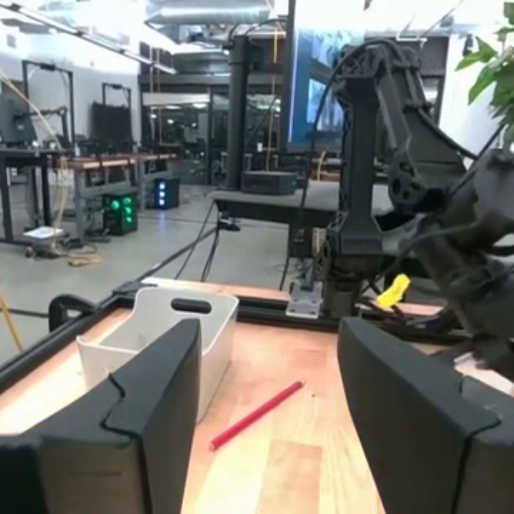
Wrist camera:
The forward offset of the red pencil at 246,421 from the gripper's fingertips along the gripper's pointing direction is 29 centimeters.
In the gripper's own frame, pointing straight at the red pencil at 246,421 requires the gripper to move down.
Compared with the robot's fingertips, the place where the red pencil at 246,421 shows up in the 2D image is lower.
